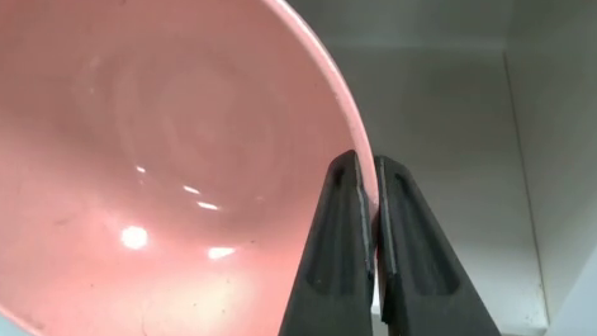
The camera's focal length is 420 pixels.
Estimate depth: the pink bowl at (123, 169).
17.3 centimetres

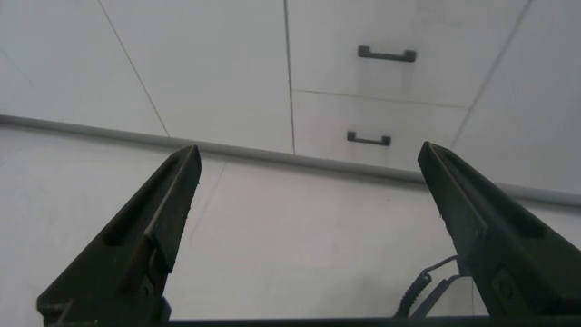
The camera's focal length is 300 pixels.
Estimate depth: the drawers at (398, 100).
63.1 centimetres

